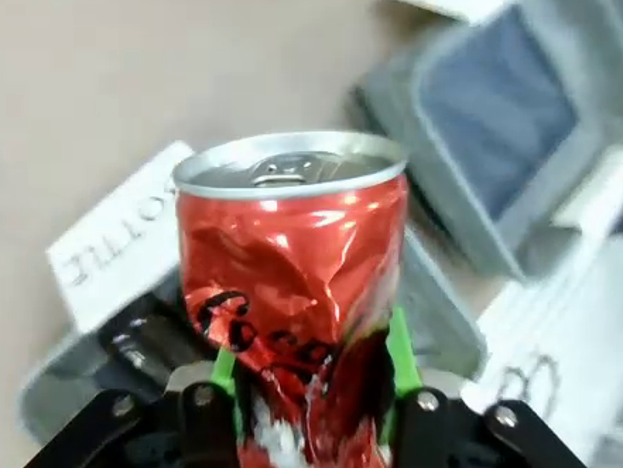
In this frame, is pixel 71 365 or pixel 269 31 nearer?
pixel 71 365

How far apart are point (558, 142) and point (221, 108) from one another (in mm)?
370

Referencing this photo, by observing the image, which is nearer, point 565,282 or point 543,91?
point 543,91

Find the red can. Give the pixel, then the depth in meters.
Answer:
[291,291], 0.104 meters

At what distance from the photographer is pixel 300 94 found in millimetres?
424

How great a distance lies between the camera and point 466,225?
0.402 metres

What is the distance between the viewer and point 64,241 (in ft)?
1.122

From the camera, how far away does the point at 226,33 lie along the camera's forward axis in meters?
0.400

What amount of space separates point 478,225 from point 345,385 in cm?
29.9

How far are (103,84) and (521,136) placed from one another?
1.334 feet

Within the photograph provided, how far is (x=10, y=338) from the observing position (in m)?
0.349

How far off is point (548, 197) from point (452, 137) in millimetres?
129

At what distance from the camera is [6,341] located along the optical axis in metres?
0.347

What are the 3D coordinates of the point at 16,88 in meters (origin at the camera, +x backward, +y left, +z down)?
(-0.344, 0.231, -0.113)

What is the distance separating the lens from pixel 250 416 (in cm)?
12.0

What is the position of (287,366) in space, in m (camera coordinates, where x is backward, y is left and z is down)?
(-0.112, 0.005, 0.030)

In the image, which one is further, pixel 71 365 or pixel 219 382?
pixel 71 365

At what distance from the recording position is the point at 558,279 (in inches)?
27.99
